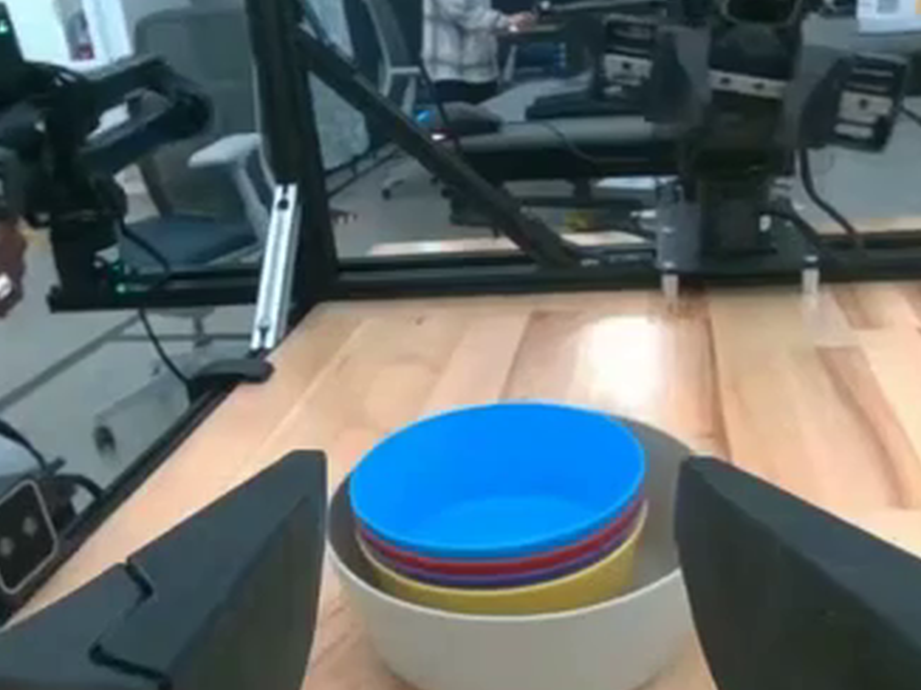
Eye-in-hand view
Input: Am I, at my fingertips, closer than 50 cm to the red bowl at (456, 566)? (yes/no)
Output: yes
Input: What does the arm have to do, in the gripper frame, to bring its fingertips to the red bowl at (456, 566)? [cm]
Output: Using the gripper's own axes, the move from the fingertips to the red bowl at (456, 566) is 0.3 cm to the left, 13.1 cm down and 17.0 cm forward.
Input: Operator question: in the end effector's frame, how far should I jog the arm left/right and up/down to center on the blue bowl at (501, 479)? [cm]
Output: Move the gripper 1.9 cm to the right and 14.6 cm down.
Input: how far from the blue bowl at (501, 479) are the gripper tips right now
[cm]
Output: 29.5 cm in a straight line.
